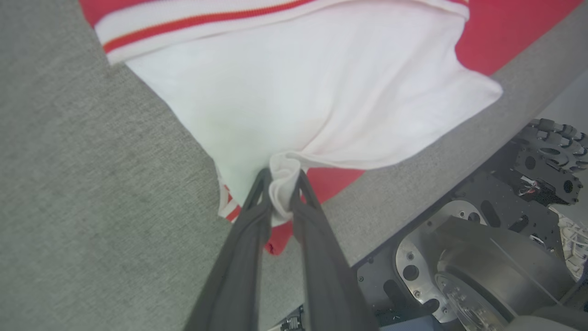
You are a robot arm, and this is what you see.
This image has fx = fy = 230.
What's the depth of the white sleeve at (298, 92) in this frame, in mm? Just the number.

129

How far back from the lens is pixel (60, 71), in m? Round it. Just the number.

0.11

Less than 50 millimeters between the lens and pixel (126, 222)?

No.

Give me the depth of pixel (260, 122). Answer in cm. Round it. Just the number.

13

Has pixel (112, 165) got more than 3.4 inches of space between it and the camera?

Yes.

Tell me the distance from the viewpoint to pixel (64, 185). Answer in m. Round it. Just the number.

0.11

